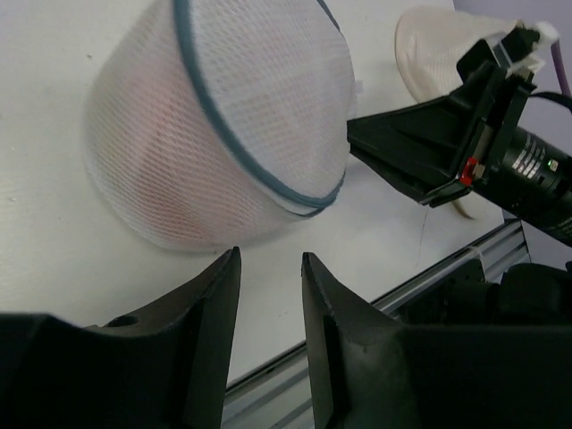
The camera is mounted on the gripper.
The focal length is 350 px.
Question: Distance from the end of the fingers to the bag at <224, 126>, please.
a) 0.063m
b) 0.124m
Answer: a

